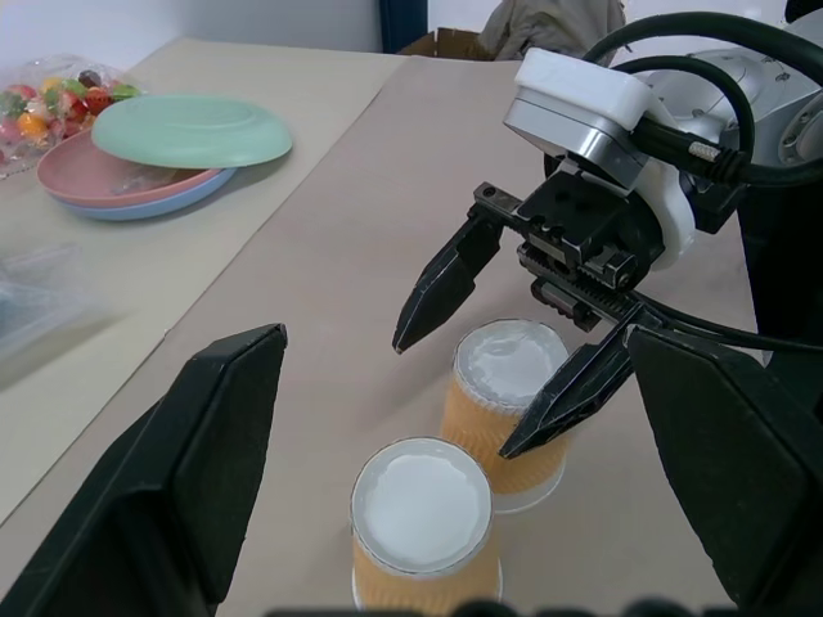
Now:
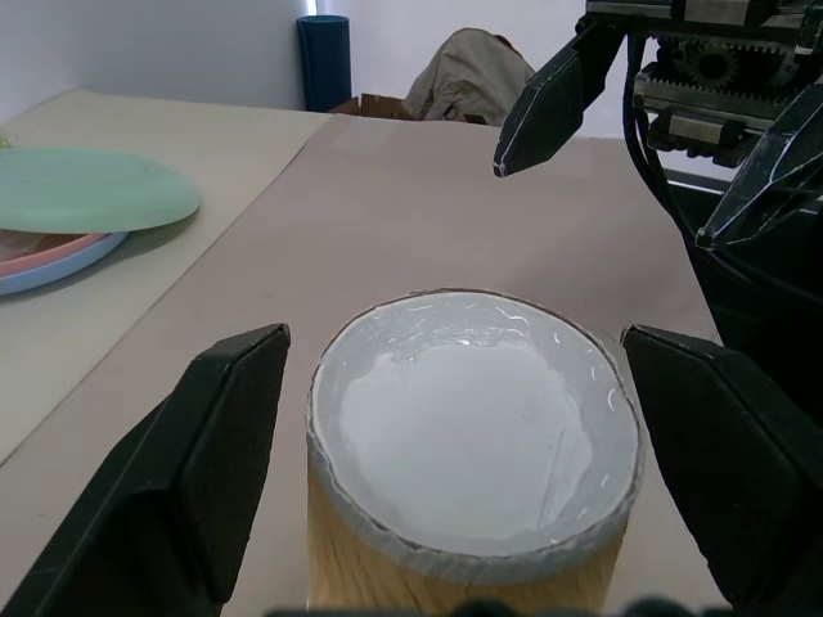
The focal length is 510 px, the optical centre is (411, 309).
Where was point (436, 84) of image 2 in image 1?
[513, 17]
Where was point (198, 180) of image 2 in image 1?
[290, 122]
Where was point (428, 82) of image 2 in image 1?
[505, 15]
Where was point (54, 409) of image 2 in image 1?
[194, 303]
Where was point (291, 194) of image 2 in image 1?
[370, 135]
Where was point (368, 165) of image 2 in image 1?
[439, 106]
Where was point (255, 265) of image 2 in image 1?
[340, 197]
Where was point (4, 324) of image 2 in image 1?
[150, 240]
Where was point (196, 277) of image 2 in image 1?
[292, 206]
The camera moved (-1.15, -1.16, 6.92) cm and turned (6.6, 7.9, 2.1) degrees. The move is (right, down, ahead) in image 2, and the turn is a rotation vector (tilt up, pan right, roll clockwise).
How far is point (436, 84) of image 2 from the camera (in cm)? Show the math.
Same point in image 1: (513, 17)
Lens distortion: small
With the camera's turn undone = (513, 17) rotated by (-6.6, -7.9, -2.1) degrees = (429, 92)
Disparity in y = 92 - 84 = 8 px, too small to triangulate
Depth by eye ≈ 122.1 cm
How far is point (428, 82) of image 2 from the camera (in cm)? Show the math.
Same point in image 1: (505, 15)
Lens distortion: small
With the camera's turn undone = (505, 15) rotated by (-6.6, -7.9, -2.1) degrees = (421, 90)
Disparity in y = 90 - 82 = 8 px, too small to triangulate
Depth by eye ≈ 123.7 cm
